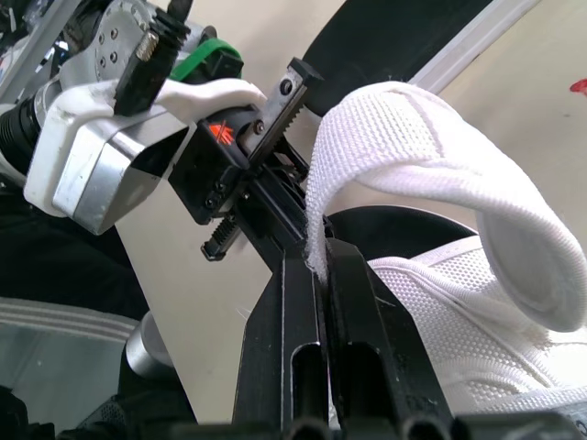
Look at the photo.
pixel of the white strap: column 432, row 175
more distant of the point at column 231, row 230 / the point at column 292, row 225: The point at column 231, row 230.
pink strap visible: False.
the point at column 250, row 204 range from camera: 15.7 cm.
